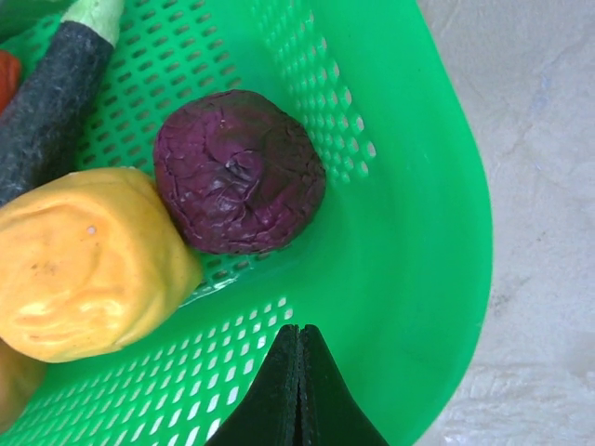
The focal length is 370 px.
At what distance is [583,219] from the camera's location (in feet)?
0.530

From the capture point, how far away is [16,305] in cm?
11.4

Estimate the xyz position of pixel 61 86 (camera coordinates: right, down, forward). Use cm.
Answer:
(-9.5, -5.4, 14.7)

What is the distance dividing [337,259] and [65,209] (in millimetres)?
98

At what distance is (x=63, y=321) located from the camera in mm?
117

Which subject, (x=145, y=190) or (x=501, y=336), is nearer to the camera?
(x=145, y=190)

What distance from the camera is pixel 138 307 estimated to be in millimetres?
122

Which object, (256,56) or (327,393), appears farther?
(256,56)

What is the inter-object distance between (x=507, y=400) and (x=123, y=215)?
18.9 cm

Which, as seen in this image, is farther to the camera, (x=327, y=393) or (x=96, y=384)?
(x=96, y=384)

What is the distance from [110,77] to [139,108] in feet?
0.065

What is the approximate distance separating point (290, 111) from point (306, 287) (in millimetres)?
77

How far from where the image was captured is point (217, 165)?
12.1 centimetres

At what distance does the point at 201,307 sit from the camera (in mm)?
171

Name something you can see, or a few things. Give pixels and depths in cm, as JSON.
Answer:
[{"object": "purple ball", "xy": [239, 172], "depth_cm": 12.1}, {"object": "yellow-orange ball", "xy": [84, 270], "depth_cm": 11.6}]

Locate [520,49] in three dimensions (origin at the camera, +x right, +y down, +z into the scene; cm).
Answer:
(9.7, -7.4, 15.7)

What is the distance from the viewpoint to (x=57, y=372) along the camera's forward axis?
174 millimetres

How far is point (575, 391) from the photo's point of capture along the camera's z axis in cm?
17.0
